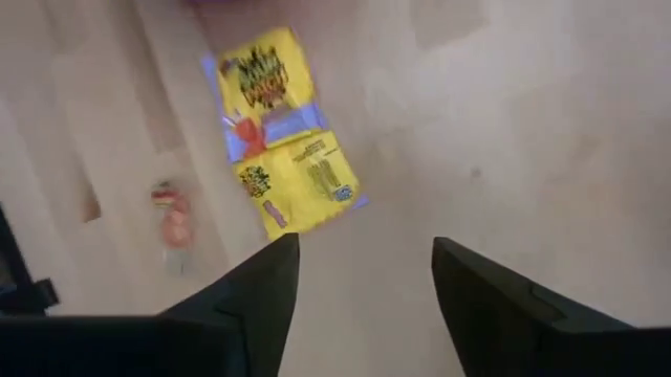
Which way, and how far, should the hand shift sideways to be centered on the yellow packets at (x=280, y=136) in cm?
5.2 to the left
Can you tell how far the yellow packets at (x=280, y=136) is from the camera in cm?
24.6
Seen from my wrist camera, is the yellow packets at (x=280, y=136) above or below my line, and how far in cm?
0.6 up
